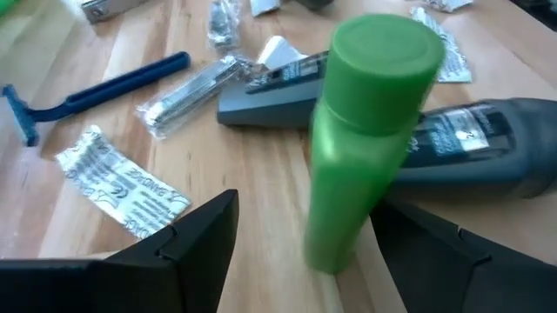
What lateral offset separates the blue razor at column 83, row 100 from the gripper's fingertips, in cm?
left: 14.3 cm
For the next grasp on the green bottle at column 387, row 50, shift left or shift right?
right
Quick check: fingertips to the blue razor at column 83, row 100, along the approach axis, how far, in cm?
9.4 cm
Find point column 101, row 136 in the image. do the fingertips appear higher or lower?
lower
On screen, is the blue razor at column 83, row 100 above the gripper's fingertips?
yes
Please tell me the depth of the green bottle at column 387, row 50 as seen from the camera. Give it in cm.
5.4 cm
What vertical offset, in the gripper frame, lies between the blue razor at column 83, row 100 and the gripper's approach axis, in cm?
up: 2.8 cm
